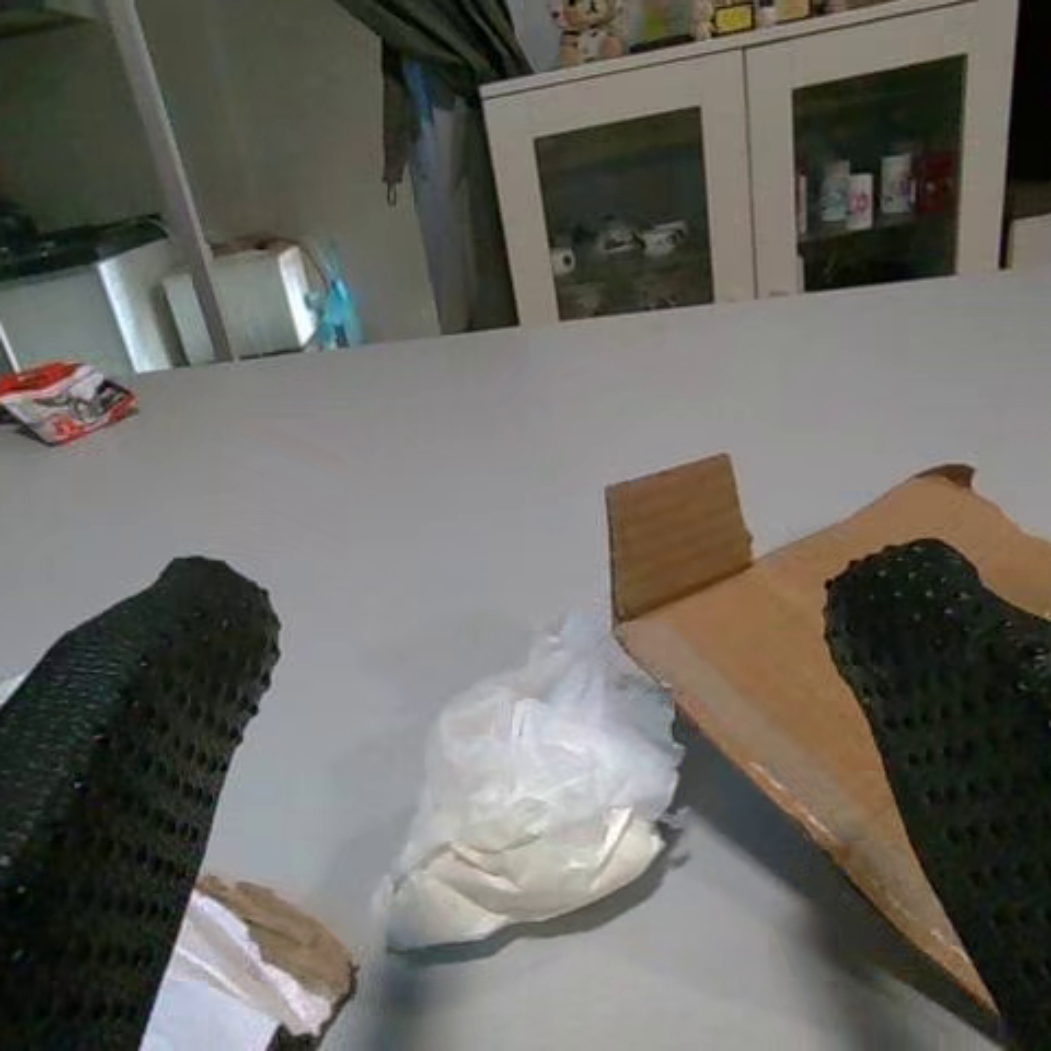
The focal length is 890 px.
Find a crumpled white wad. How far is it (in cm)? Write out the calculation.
Position in the image: (533, 813)
Endpoints: (373, 908), (668, 703)
Size in the image = √((668 − 373)² + (908 − 703)²) = 359 px
Physical size ≈ 6.8 cm
Depth = focal length × physical size ÷ size in the image = 890 × 6.8 ÷ 359 = 16.9 cm
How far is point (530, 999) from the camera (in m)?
0.154
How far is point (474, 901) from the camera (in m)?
0.161
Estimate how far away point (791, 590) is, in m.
0.206
